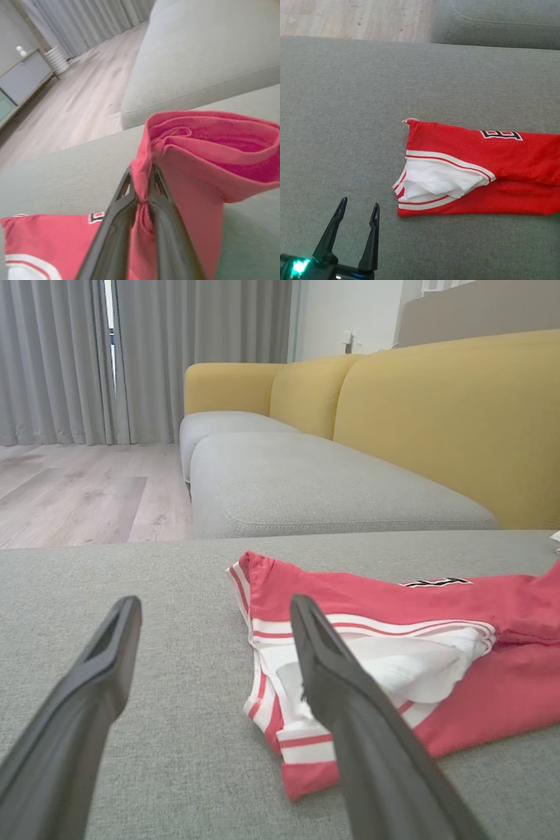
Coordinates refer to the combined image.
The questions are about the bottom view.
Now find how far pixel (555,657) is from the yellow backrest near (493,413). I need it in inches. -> 29.6 in
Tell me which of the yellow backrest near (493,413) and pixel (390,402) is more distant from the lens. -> Pixel (390,402)
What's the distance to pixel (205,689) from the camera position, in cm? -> 23.1 cm
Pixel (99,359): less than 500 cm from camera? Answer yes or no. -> Yes
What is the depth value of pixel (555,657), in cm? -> 27.5 cm
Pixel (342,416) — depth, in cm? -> 162.5 cm
